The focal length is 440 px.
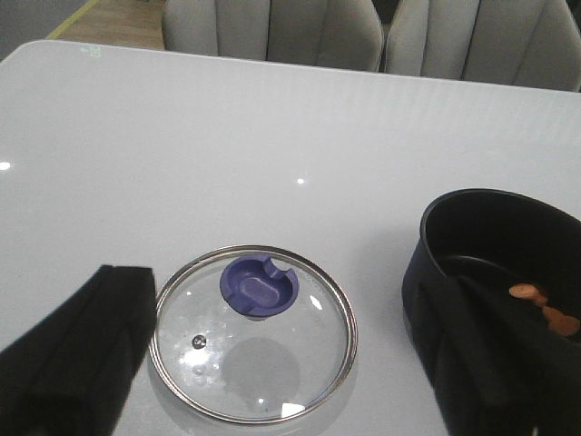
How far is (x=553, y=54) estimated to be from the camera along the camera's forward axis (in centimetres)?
105.0

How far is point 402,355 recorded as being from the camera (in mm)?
379

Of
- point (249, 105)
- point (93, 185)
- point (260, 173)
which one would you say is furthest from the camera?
point (249, 105)

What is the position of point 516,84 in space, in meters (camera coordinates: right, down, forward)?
(0.562, -0.282, 1.124)

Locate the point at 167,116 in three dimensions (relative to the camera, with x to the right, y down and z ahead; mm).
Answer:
(-177, -116, 638)

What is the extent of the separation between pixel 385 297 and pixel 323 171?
0.678ft

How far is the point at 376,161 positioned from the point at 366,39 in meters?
0.500

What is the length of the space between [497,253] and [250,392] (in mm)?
286

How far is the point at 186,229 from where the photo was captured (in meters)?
0.466

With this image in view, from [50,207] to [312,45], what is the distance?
2.545ft

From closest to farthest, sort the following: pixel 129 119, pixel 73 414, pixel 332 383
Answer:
pixel 73 414 → pixel 332 383 → pixel 129 119

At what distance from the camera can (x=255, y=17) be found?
1058 millimetres

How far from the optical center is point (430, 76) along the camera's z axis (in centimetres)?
113.2

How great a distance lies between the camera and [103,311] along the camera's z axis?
95 mm

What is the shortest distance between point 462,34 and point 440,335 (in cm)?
117.6

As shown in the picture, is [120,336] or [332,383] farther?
[332,383]

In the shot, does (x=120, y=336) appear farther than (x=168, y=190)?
No

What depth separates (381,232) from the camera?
0.496 meters

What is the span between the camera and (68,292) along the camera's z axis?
0.390m

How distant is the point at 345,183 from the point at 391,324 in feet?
0.685

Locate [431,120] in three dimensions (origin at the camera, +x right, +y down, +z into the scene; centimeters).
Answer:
(22.8, -12.6, 72.7)

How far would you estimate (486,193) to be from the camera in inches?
16.96

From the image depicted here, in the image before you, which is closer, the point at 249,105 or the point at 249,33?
the point at 249,105
